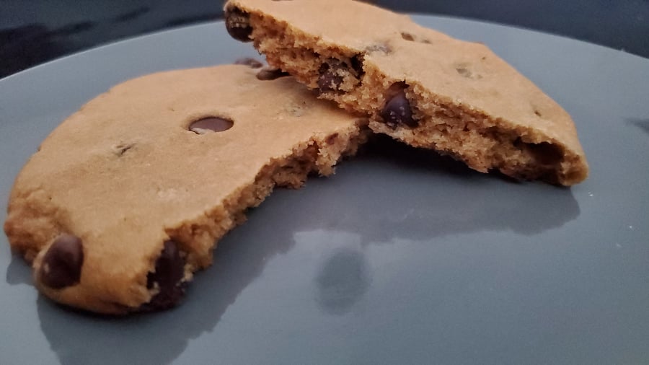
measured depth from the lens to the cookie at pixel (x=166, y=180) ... 126 millimeters
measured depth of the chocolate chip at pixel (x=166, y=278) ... 116 millimeters
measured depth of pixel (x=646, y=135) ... 154 millimeters
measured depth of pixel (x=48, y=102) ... 159 millimeters
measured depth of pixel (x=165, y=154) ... 132 millimeters
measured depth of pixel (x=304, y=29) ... 144 millimeters
